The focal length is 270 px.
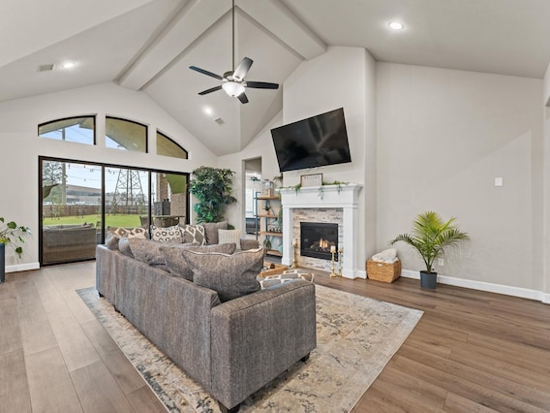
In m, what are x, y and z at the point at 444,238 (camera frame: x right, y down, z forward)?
(2.49, 0.46, 4.06)

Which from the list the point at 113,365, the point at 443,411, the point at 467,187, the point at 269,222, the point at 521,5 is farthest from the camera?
the point at 269,222

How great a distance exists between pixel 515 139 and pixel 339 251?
2822 mm

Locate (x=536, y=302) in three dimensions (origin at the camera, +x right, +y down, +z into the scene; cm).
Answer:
(320, 118, 344)

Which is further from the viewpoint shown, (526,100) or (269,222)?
(269,222)

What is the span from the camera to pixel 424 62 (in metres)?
4.19

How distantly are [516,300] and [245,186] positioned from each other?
586 centimetres

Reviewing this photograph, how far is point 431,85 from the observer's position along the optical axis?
428 centimetres

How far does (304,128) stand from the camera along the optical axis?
4.95 m

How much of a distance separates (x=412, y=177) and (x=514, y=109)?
1.46 m

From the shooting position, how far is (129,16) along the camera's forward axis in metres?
3.53

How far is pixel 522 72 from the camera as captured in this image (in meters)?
3.51

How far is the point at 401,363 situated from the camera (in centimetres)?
211

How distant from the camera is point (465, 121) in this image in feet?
13.2

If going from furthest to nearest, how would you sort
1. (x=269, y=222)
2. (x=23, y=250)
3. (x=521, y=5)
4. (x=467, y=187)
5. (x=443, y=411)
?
(x=269, y=222) → (x=23, y=250) → (x=467, y=187) → (x=521, y=5) → (x=443, y=411)

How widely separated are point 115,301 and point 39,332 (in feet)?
2.18

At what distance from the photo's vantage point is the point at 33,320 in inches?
106

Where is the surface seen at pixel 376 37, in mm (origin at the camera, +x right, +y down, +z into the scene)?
(1441, -2422, 3920)

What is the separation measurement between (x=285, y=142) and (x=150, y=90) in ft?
12.2

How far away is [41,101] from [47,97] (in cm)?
15

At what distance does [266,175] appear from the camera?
6692 mm

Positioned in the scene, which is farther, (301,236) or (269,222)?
(269,222)

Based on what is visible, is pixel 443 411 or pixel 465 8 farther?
pixel 465 8
